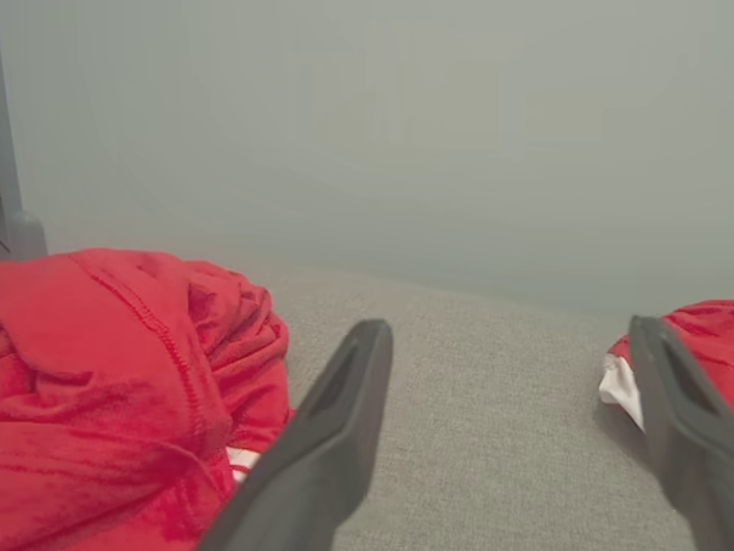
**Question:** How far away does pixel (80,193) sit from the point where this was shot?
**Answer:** Approximately 82.4 cm

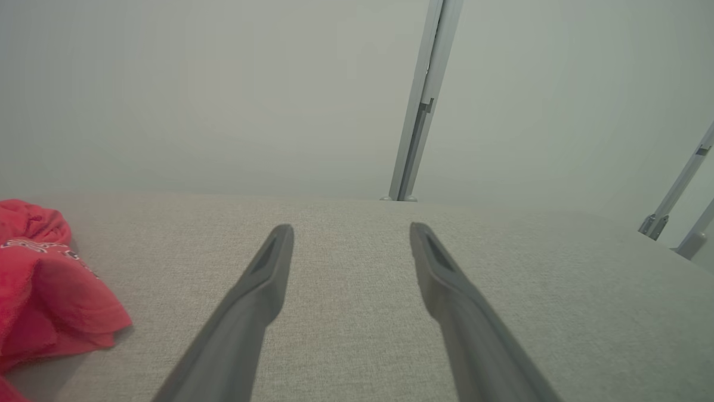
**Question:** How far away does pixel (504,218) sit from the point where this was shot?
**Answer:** Approximately 47.6 cm

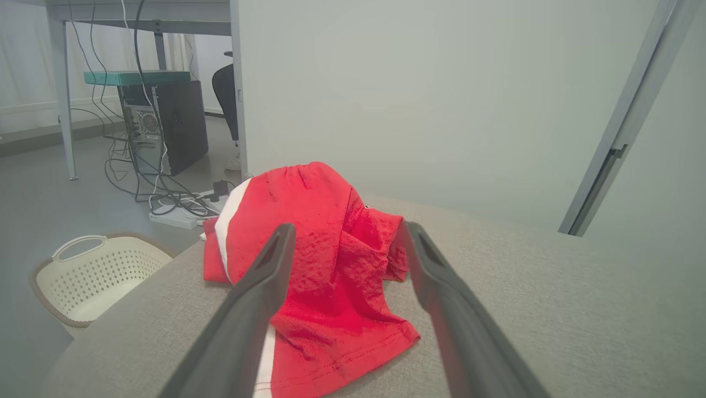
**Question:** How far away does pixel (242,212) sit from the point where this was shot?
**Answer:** Approximately 28.6 cm

